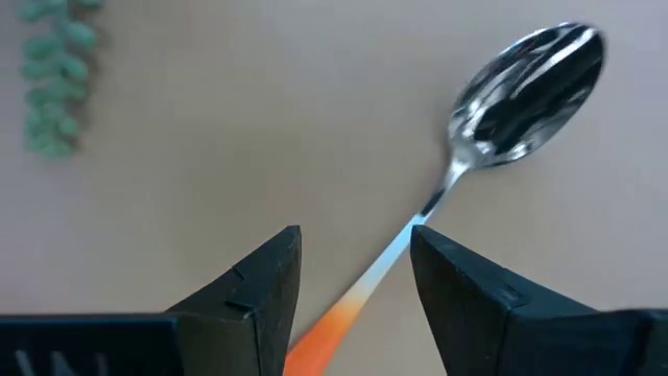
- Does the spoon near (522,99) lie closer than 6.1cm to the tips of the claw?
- No
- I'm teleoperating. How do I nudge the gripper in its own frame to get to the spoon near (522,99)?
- 5.7cm to the right, 4.3cm up, 2.9cm forward
